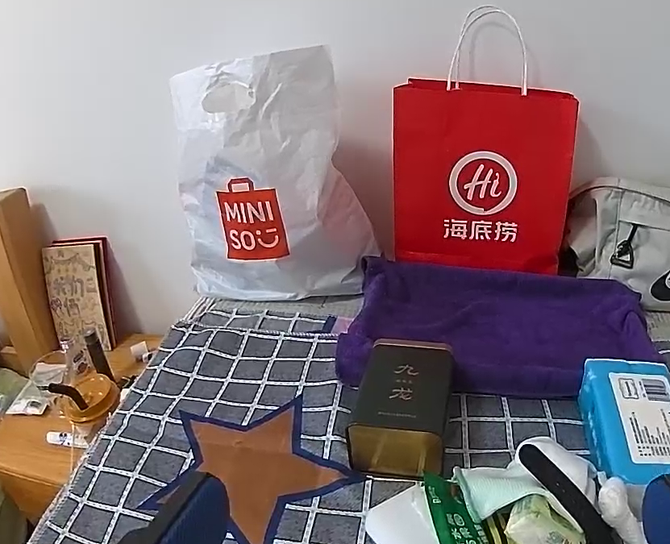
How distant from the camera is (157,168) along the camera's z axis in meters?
0.81

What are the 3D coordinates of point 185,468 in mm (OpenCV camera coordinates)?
(-145, 175, 421)

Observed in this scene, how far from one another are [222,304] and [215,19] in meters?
0.43

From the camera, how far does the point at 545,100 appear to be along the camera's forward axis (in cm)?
53.6

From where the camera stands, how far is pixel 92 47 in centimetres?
73.0

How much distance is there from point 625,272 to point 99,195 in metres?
0.89

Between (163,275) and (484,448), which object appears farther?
(163,275)

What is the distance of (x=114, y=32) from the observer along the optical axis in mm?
712

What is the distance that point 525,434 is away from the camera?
0.42m

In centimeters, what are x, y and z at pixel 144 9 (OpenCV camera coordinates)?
(-32.8, -43.0, 68.9)

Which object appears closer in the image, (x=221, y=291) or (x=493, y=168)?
(x=493, y=168)

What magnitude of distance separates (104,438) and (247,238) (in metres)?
0.28

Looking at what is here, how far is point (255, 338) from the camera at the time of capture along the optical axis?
59.3 centimetres

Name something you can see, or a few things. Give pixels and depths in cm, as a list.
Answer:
- crinkled white plastic bag [264, 188]: 56.1 cm
- folded purple towel [494, 329]: 57.6 cm
- wooden nightstand [35, 462]: 64.8 cm
- dark rectangular tin [401, 409]: 38.7 cm
- brown star [264, 474]: 40.9 cm
- stiff red paper bag [486, 180]: 59.5 cm

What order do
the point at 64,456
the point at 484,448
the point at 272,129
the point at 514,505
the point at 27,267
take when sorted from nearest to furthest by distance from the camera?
the point at 514,505, the point at 484,448, the point at 272,129, the point at 64,456, the point at 27,267

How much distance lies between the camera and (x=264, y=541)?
34.6 cm

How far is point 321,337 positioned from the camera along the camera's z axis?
589mm

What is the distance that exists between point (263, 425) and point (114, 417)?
166 millimetres
